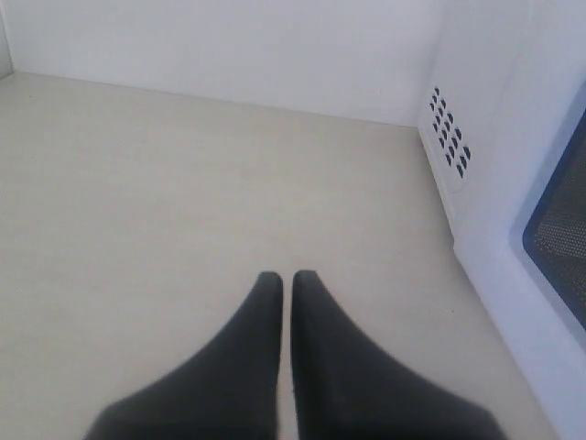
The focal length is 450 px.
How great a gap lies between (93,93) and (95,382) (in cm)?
50.2

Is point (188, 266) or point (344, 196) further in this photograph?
point (344, 196)

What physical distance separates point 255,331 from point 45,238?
0.372m

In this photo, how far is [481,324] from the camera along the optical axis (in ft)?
1.185

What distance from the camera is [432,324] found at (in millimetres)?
356

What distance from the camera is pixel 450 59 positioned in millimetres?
544

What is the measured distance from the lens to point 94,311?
0.332 m

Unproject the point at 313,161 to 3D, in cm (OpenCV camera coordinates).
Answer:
(2.8, -4.7, 56.2)

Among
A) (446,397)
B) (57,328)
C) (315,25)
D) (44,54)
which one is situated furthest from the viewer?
(44,54)

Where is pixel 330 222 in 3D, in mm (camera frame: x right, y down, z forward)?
(39, 23, 457)

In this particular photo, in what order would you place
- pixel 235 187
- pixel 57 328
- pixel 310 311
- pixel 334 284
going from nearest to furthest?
pixel 310 311 < pixel 57 328 < pixel 334 284 < pixel 235 187

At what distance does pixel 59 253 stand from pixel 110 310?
8.4 cm

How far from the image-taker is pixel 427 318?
36.0 cm

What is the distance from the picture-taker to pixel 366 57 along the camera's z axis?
63.1 cm

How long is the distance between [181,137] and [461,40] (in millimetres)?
355

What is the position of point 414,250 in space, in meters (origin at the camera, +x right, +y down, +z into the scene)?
(0.118, 0.049, 0.432)

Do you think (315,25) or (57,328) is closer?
(57,328)

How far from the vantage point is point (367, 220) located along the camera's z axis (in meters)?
0.467

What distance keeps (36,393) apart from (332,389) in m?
0.281

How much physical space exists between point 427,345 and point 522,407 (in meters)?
0.070

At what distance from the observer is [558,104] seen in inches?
12.27

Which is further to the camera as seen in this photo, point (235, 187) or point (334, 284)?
point (235, 187)

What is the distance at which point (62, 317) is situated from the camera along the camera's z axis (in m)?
0.325
